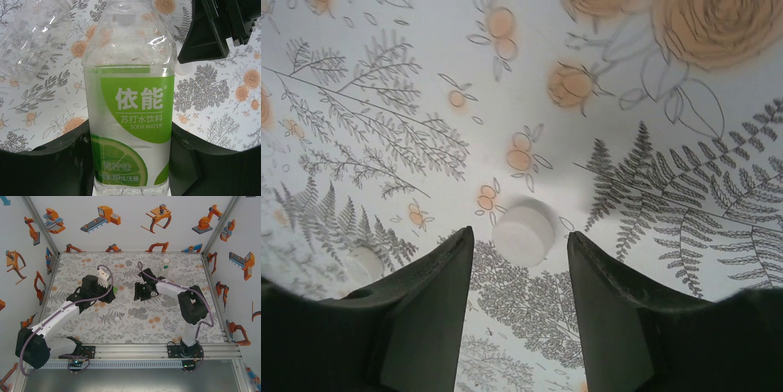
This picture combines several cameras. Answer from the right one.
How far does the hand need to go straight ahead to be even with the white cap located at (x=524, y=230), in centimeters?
1.4
